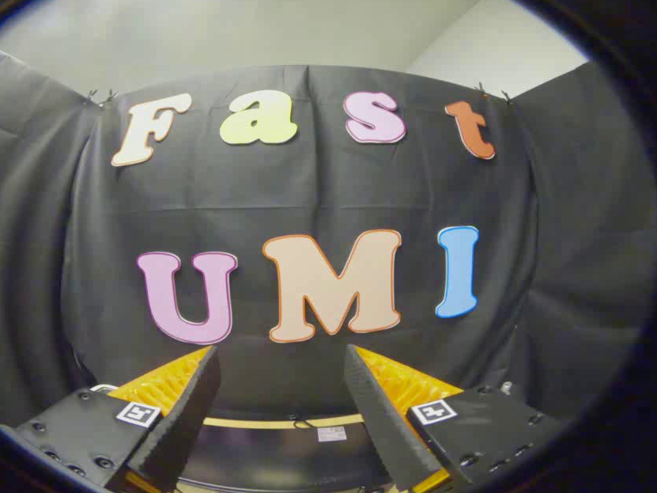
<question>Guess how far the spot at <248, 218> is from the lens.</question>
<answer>62.9cm</answer>
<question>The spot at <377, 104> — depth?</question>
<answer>74.6cm</answer>
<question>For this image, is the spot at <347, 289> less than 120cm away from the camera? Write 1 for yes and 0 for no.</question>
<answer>1</answer>
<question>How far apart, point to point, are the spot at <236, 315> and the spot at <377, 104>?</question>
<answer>86.8cm</answer>
